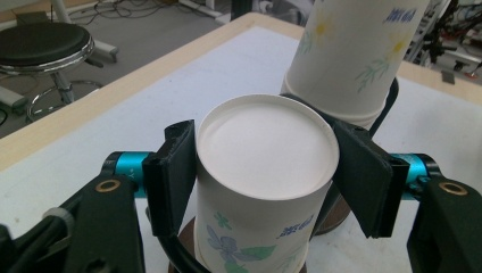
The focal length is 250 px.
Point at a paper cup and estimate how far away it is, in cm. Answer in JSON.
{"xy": [355, 41], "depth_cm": 12.9}
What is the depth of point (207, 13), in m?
2.078
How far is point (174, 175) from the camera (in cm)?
7.7
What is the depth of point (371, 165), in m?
0.078
